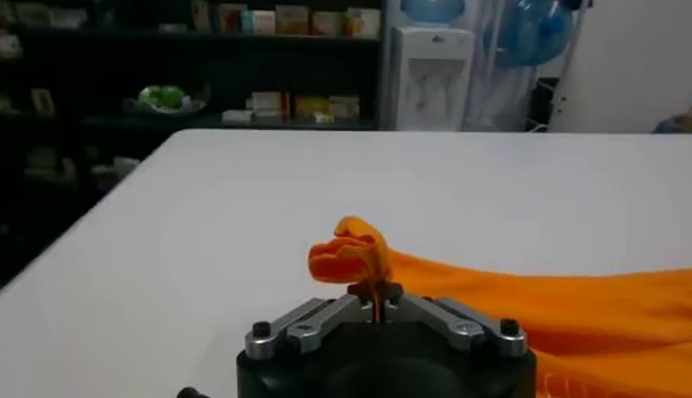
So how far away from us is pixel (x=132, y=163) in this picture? 6.1 ft
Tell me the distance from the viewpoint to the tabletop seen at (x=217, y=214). 1.3 ft
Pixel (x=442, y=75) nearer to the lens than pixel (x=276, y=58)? Yes
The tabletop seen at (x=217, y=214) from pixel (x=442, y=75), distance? 4.5 ft
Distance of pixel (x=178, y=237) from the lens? 1.2 ft
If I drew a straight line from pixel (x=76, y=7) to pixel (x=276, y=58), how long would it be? 2.9 ft
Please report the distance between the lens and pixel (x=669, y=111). 6.5 ft
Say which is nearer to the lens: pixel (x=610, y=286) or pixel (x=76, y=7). Pixel (x=610, y=286)
